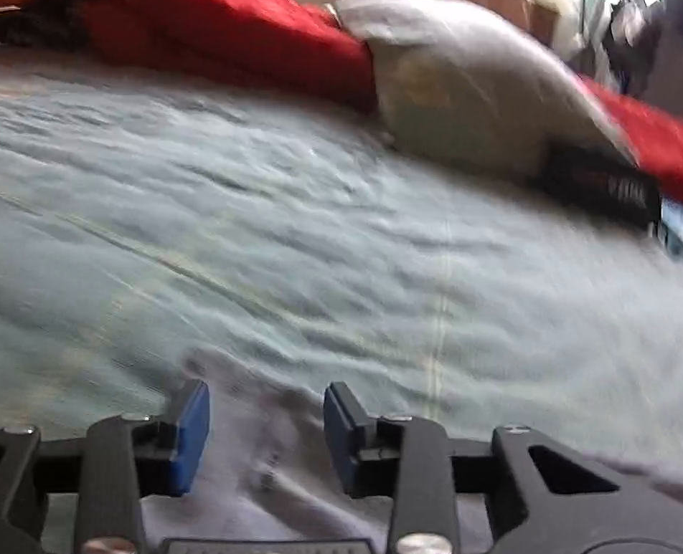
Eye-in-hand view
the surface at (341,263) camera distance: 357 millimetres
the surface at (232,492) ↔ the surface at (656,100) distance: 2116 millimetres
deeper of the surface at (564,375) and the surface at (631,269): the surface at (631,269)
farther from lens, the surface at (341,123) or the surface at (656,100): the surface at (656,100)
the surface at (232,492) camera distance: 176 millimetres
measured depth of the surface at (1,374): 189 millimetres
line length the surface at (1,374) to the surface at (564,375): 309 millimetres
